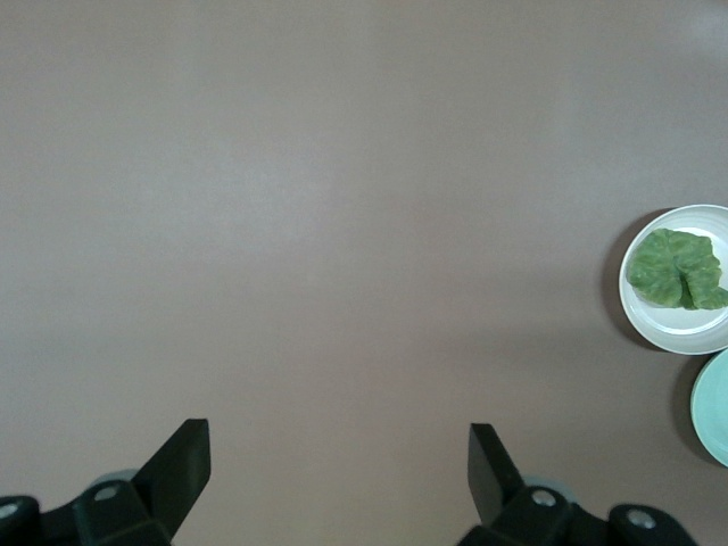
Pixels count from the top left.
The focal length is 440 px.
Point column 226, row 422 is how far from the lettuce at column 679, row 267? Use centimetres. Answer: approx. 67.1 centimetres
How far off is point column 27, row 314 from whoever took this picture? Use centimetres. Answer: approx. 65.7 centimetres
For the log: distance between point column 283, row 179 and point column 425, row 105? Use centimetres. Answer: approx. 22.0 centimetres
Tell me the distance from the viewpoint to the lettuce at column 679, row 267. Use centimetres. Answer: approx. 58.4 centimetres
Distance of point column 562, row 90 from camera < 100 centimetres? Answer: yes
